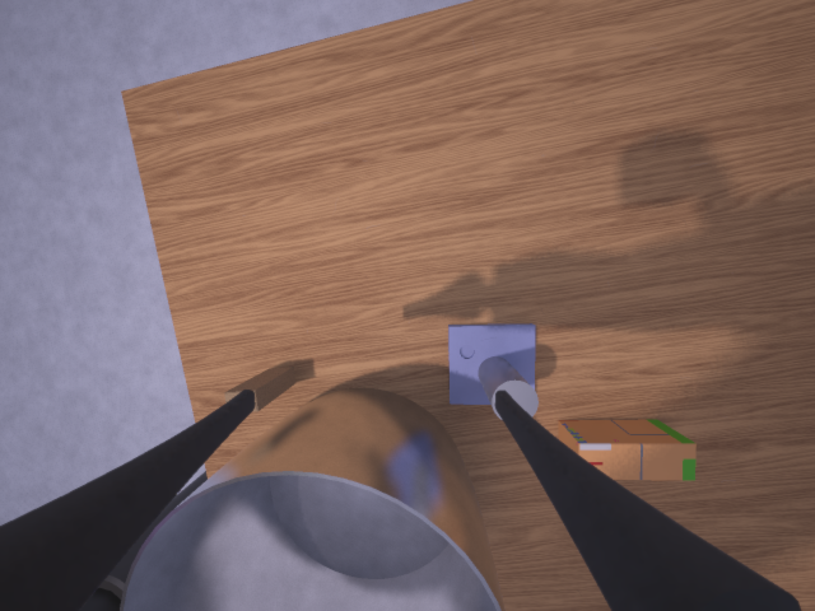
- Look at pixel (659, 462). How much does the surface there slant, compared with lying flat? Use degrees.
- 0 degrees
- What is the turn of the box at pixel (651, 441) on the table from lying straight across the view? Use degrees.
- 3 degrees
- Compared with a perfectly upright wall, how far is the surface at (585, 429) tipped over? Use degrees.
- 0 degrees
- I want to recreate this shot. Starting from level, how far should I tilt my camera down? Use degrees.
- 83 degrees
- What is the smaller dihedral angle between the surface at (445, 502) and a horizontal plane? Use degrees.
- 89 degrees
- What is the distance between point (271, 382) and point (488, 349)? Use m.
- 0.18 m
